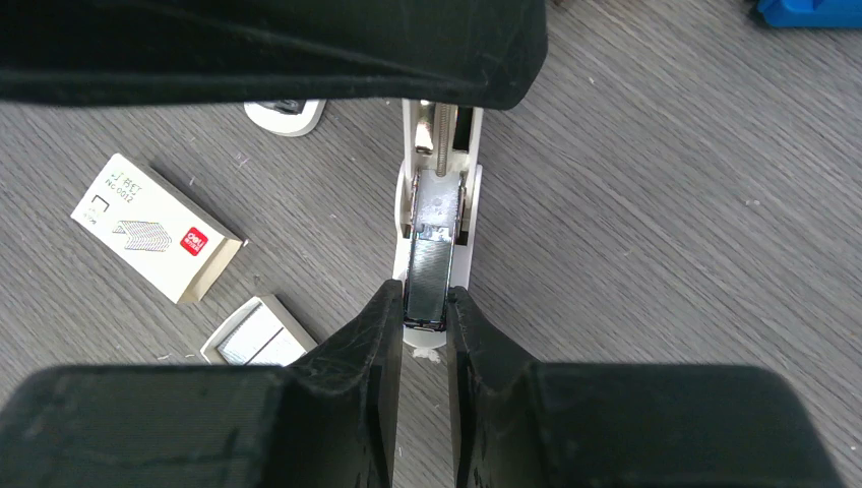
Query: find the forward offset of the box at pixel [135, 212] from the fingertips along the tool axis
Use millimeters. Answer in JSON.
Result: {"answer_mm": 29}
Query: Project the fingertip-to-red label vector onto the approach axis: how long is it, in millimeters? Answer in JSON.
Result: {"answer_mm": 20}
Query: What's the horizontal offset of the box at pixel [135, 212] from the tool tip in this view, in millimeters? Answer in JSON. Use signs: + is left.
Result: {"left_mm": 107}
